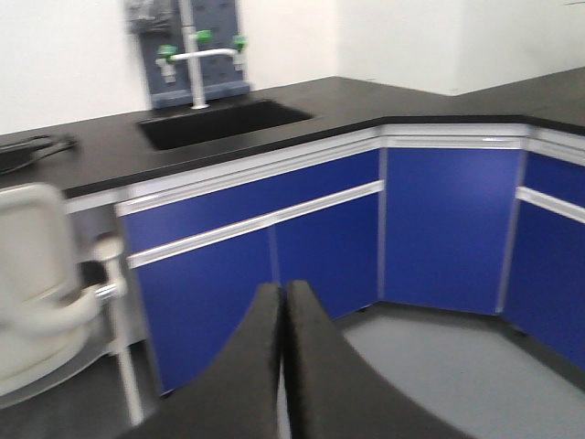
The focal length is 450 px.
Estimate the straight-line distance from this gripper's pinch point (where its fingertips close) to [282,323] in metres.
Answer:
0.022

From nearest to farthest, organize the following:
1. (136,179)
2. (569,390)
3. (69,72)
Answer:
(136,179) → (569,390) → (69,72)

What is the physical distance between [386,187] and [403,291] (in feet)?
1.309

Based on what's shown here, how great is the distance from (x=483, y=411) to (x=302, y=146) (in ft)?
2.889

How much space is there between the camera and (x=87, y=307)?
937 millimetres

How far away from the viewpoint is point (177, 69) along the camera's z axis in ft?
5.361

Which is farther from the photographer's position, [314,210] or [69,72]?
[69,72]

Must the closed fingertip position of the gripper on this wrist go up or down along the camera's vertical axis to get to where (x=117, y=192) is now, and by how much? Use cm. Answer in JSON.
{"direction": "up", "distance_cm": 4.7}

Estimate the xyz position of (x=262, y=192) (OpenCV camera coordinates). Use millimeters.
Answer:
(-51, -20, 1248)

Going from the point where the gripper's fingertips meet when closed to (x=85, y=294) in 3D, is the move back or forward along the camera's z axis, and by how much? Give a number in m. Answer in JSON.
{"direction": "forward", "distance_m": 0.831}

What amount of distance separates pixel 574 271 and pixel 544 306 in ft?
0.552

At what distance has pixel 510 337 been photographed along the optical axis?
1.474 metres

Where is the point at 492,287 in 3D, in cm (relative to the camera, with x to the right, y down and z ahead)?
(66.7, 27.8, 143.3)

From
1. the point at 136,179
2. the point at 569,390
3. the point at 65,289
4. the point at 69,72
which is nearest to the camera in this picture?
the point at 65,289

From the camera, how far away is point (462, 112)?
128.1 centimetres

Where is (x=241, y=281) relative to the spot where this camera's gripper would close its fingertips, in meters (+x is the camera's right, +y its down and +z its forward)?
(-0.115, 0.209, 1.198)

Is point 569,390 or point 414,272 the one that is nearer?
point 569,390

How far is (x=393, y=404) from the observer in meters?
0.067

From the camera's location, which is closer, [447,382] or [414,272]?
[447,382]

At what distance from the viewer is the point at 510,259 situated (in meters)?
1.370

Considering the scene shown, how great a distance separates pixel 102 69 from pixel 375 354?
4.417 feet

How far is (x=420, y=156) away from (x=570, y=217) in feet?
1.363

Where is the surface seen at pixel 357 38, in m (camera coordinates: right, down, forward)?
(0.310, -0.649, 1.826)

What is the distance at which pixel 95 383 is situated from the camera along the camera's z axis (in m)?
1.483

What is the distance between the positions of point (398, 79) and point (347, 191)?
0.560 metres

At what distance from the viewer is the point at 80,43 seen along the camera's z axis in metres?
1.536

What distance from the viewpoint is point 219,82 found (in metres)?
1.723
